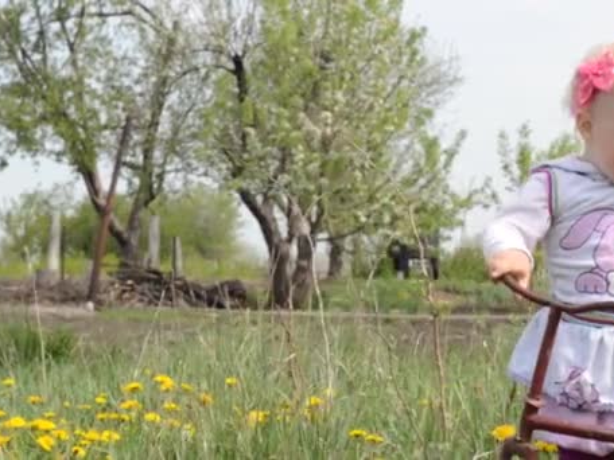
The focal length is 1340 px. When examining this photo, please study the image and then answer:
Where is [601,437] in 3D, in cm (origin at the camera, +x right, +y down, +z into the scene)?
(42, 30, 191)

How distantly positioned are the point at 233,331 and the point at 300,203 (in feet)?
30.8

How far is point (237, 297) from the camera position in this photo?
13.7 m

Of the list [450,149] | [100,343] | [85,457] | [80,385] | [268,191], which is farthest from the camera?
[450,149]

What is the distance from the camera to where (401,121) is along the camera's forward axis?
15685 millimetres

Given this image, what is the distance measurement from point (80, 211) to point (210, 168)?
1109cm

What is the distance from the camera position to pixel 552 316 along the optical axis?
6.26 feet

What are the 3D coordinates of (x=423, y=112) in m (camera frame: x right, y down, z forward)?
(1.47, -1.49, 16.96)

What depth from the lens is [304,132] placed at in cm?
1485

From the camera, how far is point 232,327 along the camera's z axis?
228 inches

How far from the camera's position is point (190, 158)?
16.9m

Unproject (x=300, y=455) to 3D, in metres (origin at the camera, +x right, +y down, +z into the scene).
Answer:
(-0.02, 0.57, 3.39)

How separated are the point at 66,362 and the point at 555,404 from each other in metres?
4.01

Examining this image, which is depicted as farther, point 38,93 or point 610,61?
point 38,93

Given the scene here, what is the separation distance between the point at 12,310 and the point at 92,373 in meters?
2.28

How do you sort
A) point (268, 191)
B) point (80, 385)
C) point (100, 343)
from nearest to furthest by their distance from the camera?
point (80, 385) < point (100, 343) < point (268, 191)

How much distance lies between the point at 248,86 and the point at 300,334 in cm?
1078

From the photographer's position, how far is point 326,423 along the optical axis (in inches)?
142

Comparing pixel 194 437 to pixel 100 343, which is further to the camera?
pixel 100 343

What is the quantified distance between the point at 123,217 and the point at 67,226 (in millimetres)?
2653

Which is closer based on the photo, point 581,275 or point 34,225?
point 581,275

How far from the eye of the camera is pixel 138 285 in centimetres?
1451

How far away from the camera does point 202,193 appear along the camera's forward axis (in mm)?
19298
